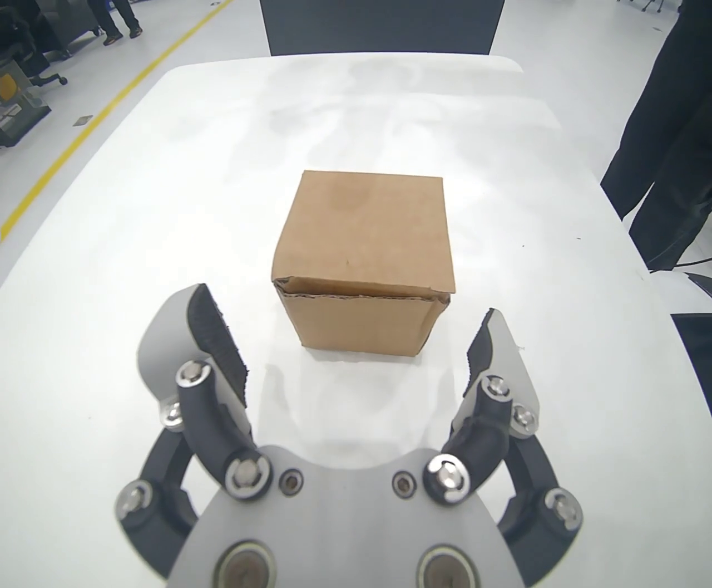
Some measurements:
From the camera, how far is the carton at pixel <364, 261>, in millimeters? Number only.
121
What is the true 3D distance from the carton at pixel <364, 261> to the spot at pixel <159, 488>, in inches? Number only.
4
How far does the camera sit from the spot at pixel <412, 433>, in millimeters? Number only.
160
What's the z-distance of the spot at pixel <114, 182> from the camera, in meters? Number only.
0.29
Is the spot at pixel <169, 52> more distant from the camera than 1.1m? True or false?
true
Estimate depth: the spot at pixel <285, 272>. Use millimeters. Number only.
119
